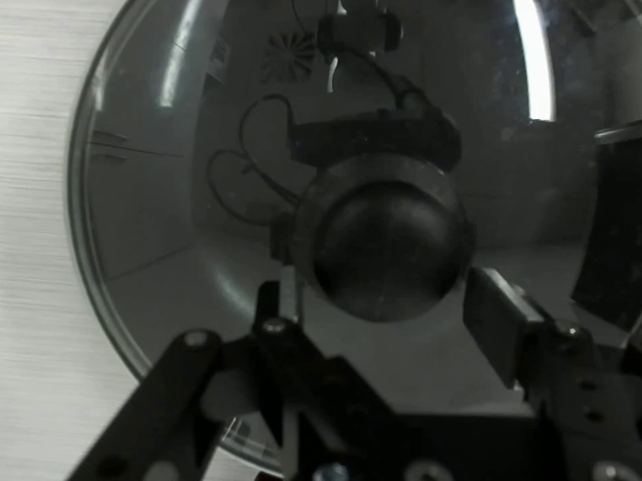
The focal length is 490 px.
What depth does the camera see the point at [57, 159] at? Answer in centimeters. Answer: It's about 30 cm away.
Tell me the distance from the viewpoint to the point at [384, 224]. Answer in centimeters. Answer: It's about 16 cm away.
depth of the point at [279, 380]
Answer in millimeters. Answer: Maybe 105 mm.
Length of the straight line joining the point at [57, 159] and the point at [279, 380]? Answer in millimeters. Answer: roughly 260 mm
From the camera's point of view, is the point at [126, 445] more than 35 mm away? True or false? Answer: true
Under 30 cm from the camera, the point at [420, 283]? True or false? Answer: true
